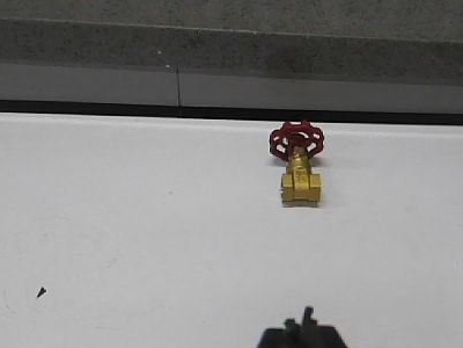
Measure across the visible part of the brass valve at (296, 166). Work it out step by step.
Real span ≈ 7.5 cm
Opposite edges: (296, 123), (296, 203)
Span in pixels = 203 − 123 = 80 px
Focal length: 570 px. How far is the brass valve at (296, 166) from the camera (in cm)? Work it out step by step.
Distance from the camera = focal length × real span ÷ span in pixels = 570 × 7.5 ÷ 80 = 53.4 cm
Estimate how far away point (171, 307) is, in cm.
41.4
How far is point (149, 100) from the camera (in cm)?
57.9
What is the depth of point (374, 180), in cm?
53.8
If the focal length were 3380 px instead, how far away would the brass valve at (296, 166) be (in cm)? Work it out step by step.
Distance from the camera = focal length × real span ÷ span in pixels = 3380 × 7.5 ÷ 80 = 316.9 cm
